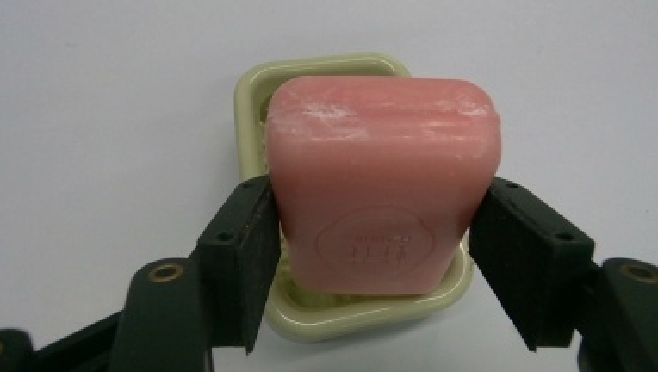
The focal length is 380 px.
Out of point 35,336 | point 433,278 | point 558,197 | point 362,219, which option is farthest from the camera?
point 558,197

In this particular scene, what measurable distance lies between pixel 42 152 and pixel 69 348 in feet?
0.537

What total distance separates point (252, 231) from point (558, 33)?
10.13 inches

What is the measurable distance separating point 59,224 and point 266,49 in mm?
138

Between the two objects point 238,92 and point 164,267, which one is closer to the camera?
point 164,267

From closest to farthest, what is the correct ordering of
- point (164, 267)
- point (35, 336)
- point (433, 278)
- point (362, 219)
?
1. point (164, 267)
2. point (362, 219)
3. point (433, 278)
4. point (35, 336)

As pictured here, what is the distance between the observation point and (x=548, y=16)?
9.63 inches

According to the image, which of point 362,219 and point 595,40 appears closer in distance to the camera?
point 362,219

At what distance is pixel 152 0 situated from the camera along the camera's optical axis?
0.228m

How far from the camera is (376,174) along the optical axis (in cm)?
7.8

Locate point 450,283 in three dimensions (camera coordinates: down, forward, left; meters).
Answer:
(0.036, 0.139, -0.045)

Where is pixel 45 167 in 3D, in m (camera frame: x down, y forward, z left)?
(-0.009, 0.181, 0.136)

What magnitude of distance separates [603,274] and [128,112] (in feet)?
0.685

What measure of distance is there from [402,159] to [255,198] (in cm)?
3.4

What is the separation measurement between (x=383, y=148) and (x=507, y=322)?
5.15 inches

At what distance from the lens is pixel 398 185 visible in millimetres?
80

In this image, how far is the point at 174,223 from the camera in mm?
174

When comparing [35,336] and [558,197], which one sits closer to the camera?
[35,336]

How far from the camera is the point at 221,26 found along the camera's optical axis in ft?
0.731

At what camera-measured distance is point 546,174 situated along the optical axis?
0.643 ft

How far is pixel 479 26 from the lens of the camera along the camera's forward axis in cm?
23.7

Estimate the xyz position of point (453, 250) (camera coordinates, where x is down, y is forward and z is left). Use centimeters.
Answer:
(1.7, 9.9, -3.3)

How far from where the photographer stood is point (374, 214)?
0.087 metres
